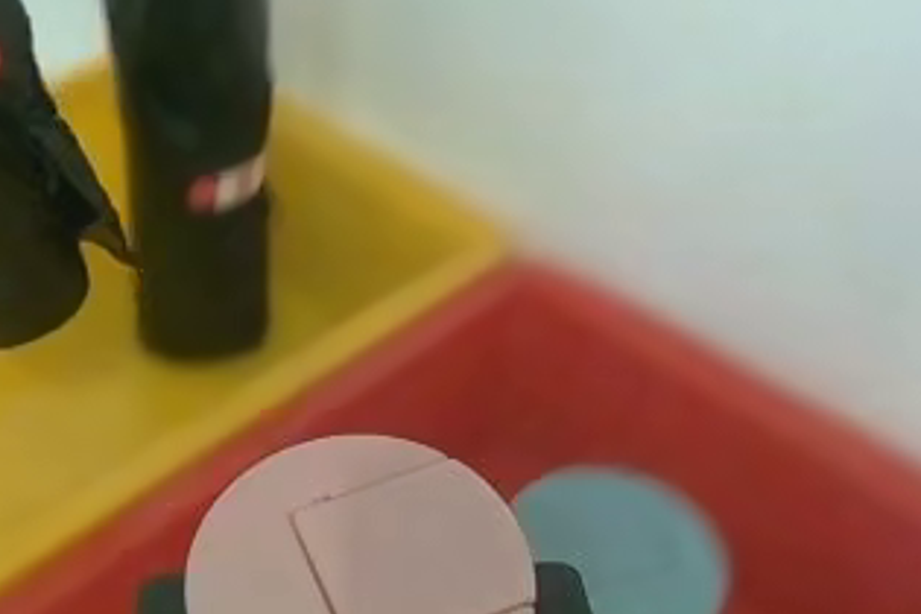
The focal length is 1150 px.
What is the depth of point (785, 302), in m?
0.320
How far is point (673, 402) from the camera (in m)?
0.319
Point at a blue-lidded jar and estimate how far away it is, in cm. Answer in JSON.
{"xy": [624, 568], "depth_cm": 24.2}
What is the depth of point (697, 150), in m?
0.320
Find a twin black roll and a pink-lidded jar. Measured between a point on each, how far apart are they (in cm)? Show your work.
Twin black roll: at (188, 97), depth ≈ 32.9 cm
Pink-lidded jar: at (349, 597), depth ≈ 15.2 cm
Difference in the image plane ≈ 11.4 cm
Depth difference = 32.9 - 15.2 = 17.7 cm
Total distance = √(difference in the image plane² + depth difference²) = √(11.4² + 17.7²) = 21.1 cm
